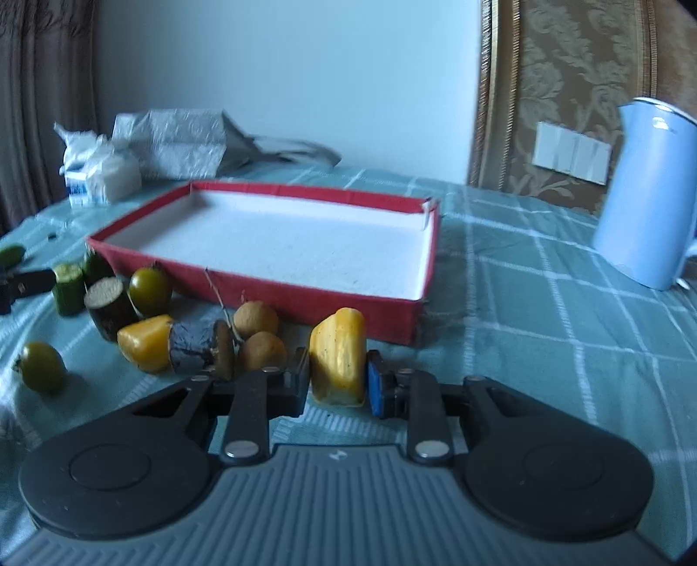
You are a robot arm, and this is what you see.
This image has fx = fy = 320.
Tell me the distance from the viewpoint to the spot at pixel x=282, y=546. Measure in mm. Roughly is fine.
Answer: Somewhere near 34 mm.
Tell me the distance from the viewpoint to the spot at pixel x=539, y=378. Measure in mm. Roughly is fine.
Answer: Somewhere near 174 mm.
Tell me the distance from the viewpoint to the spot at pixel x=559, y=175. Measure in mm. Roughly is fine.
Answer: Somewhere near 520 mm.
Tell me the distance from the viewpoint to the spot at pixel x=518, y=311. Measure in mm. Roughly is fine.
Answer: Somewhere near 234 mm.
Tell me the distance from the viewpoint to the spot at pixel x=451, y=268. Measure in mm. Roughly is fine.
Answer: Somewhere near 286 mm.
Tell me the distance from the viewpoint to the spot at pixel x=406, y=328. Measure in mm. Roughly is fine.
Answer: Somewhere near 194 mm.
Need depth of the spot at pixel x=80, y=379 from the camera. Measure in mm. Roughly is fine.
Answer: I'd estimate 159 mm.
